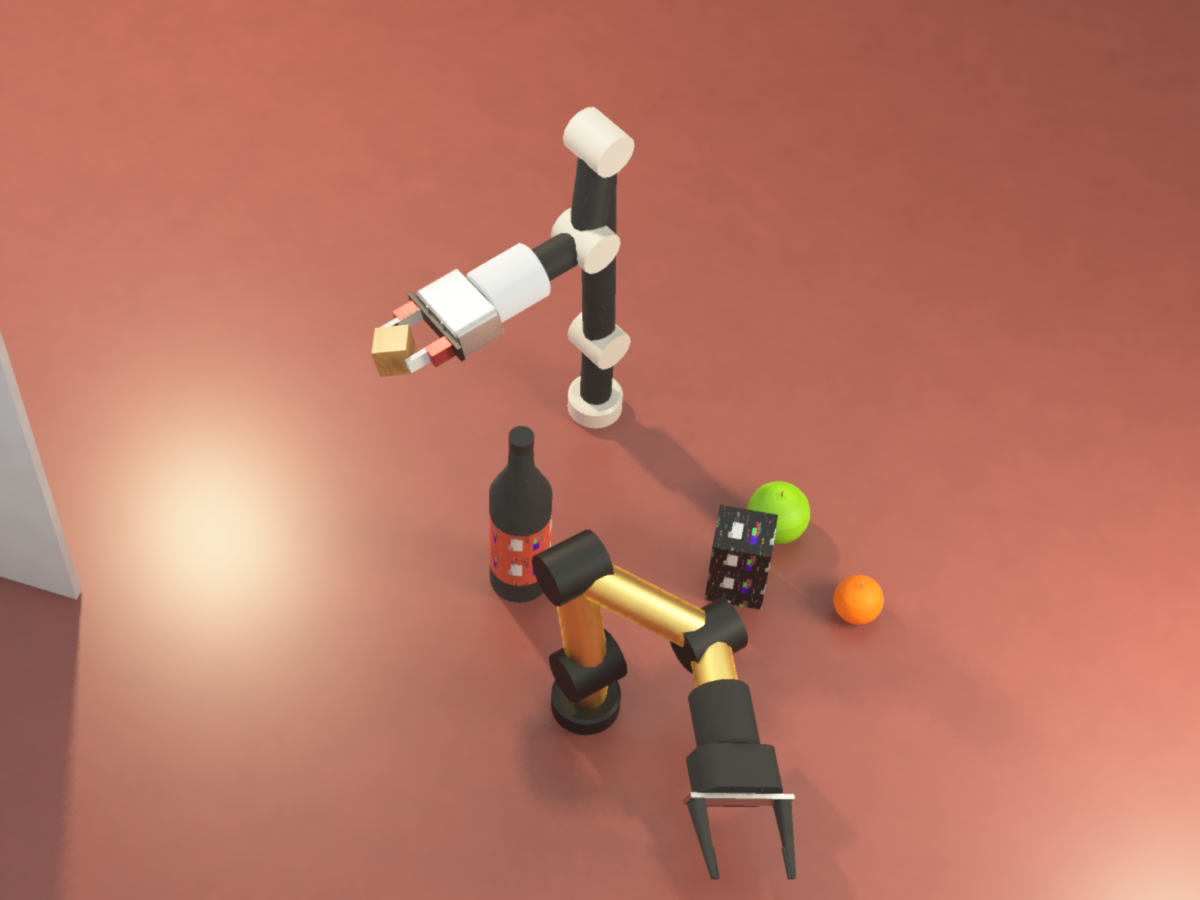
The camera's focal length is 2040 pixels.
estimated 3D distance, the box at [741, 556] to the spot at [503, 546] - 0.29 m.
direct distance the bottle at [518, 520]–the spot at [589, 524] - 0.24 m.
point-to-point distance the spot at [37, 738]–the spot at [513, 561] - 0.60 m.
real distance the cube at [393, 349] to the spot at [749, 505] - 0.56 m.
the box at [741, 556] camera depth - 2.49 m.
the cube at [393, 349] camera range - 2.29 m.
